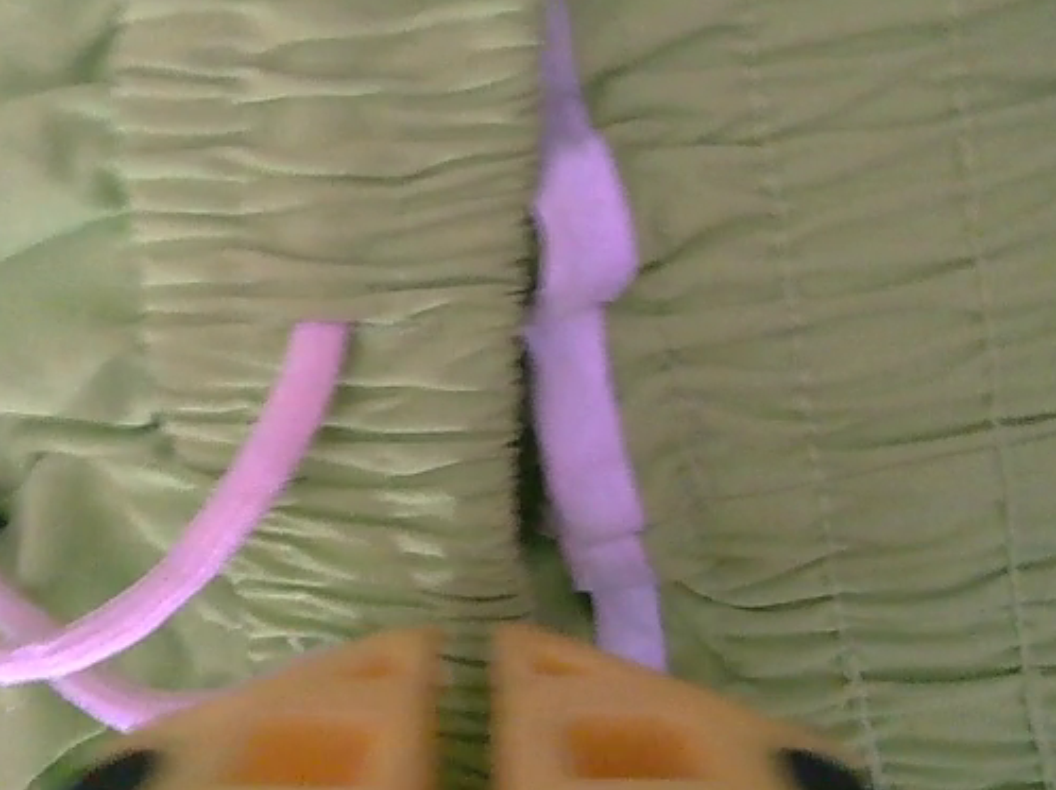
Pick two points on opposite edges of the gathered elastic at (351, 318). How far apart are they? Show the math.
Physical size ≈ 4.2 cm
Endpoints: (144, 312), (517, 324)
Size in pixels = sqrt((517 - 144)^2 + (324 - 312)^2) = 373 px
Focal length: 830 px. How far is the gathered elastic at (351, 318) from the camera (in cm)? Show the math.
Distance = focal length * physical size / size in pixels = 830 * 4.2 / 373 = 9.3 cm
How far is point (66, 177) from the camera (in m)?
0.11
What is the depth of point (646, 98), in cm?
9.3
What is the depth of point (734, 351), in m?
0.10
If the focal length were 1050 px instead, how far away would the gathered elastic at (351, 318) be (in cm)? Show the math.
Distance = focal length * physical size / size in pixels = 1050 * 4.2 / 373 = 11.8 cm
